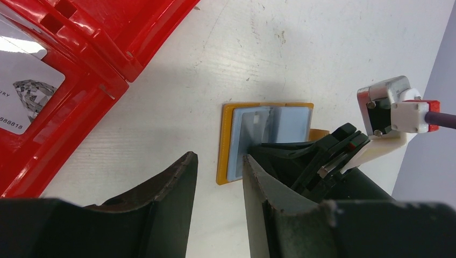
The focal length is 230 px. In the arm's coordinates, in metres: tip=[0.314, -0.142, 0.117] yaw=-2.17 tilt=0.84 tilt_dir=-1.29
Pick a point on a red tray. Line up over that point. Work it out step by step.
Red tray: at (135, 32)
Spot straight below the gripper: (160, 124)
Offset right in the picture ~ -0.026 m
Offset up in the picture ~ 0.080 m
Picture right, in the arm's axes = (cos(yaw), sin(yaw)) = (cos(-2.17), sin(-2.17)) = (-0.564, -0.826)
Picture up, in the arm's axes = (-sin(yaw), cos(yaw)) = (0.826, -0.564)
Move = offset right * picture right + offset up * picture up = -0.026 * (-0.564, -0.826) + 0.080 * (0.826, -0.564) = (0.081, -0.024) m
Target = tip + move = (0.314, -0.142) + (0.081, -0.024) = (0.395, -0.166) m
Distance to move = sqrt(0.081**2 + (-0.024)**2) = 0.084 m
Lined up before the move (within 0.02 m)? 0.084 >= 0.02, so no
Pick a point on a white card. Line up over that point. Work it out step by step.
White card: at (27, 80)
Spot straight below the gripper: (160, 124)
Offset right in the picture ~ -0.096 m
Offset up in the picture ~ 0.047 m
Picture right, in the arm's axes = (cos(yaw), sin(yaw)) = (cos(-2.17), sin(-2.17)) = (-0.564, -0.826)
Picture up, in the arm's axes = (-sin(yaw), cos(yaw)) = (0.826, -0.564)
Move = offset right * picture right + offset up * picture up = -0.096 * (-0.564, -0.826) + 0.047 * (0.826, -0.564) = (0.093, 0.053) m
Target = tip + move = (0.314, -0.142) + (0.093, 0.053) = (0.407, -0.089) m
Distance to move = sqrt(0.093**2 + 0.053**2) = 0.107 m
Lined up before the move (within 0.02 m)? 0.107 >= 0.02, so no
